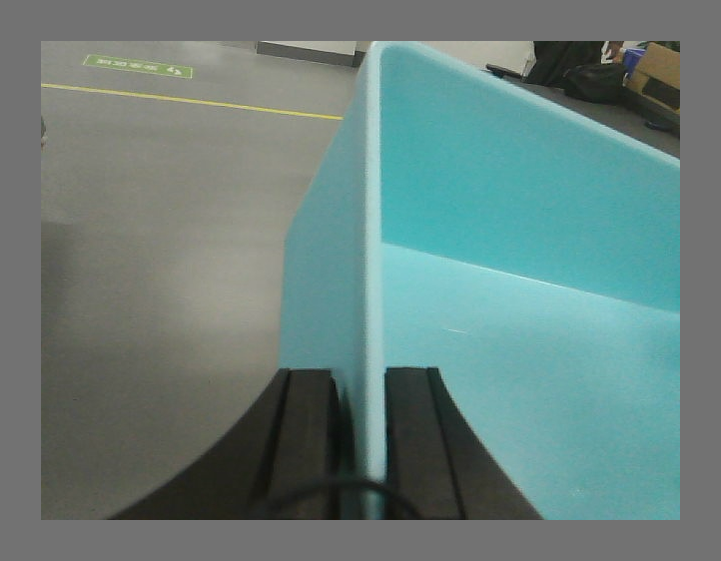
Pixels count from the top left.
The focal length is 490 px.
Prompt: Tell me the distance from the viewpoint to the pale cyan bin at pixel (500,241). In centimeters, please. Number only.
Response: 26.4

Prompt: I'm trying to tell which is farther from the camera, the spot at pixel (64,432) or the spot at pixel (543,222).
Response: spot at pixel (64,432)

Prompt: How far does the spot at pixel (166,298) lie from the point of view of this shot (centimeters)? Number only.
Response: 157.6

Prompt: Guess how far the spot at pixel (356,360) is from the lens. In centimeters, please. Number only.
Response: 12.1

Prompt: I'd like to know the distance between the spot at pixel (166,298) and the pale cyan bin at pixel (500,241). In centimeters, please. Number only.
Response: 147.7

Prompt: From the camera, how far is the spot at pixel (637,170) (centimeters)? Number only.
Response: 24.3

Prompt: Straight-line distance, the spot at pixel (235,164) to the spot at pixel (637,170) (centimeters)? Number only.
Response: 232.4

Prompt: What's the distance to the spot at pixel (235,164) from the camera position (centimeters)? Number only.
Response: 241.9

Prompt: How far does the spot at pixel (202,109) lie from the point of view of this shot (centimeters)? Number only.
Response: 286.4

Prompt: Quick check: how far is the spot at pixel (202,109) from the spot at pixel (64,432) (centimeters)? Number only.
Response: 212.8

